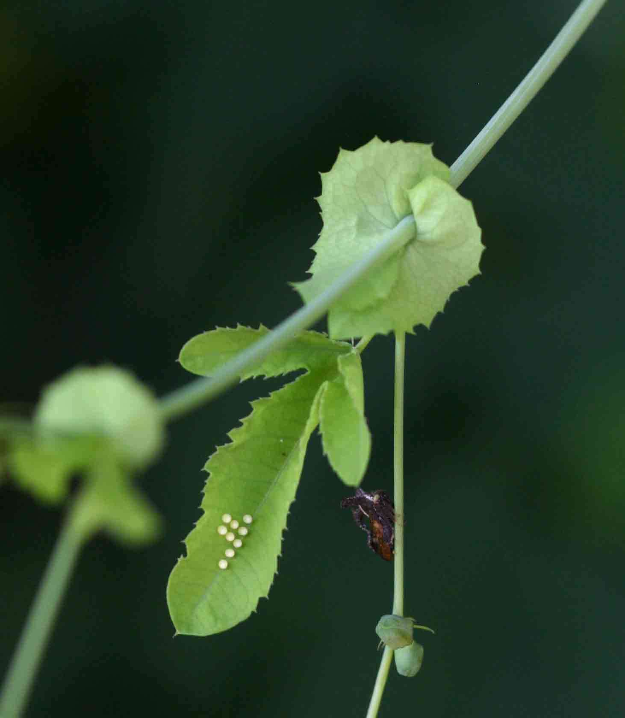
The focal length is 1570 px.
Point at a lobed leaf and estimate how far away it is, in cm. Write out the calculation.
Position in the image: (370, 217)
Edges: (381, 332), (402, 143)
Apparent span = sqrt((402 - 381)^2 + (332 - 143)^2) = 190 px
Real span: about 2.2 cm
Distance = focal length * real span / apparent span = 1570 * 2.2 / 190 = 18.2 cm
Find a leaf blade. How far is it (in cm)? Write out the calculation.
Position in the image: (236, 498)
Edges: (193, 634), (303, 375)
Apparent span = sqrt((303 - 193)^2 + (634 - 375)^2) = 281 px
Real span: about 3.3 cm
Distance = focal length * real span / apparent span = 1570 * 3.3 / 281 = 18.4 cm
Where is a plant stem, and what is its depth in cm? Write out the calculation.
Position in the image: (397, 472)
Edges: (397, 614), (399, 331)
Apparent span = sqrt((399 - 397)^2 + (614 - 331)^2) = 283 px
Real span: about 3.4 cm
Distance = focal length * real span / apparent span = 1570 * 3.4 / 283 = 18.9 cm
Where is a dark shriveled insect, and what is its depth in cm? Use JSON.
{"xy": [375, 518], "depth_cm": 20.0}
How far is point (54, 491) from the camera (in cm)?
13.1
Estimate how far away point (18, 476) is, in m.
0.131
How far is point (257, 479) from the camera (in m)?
0.187
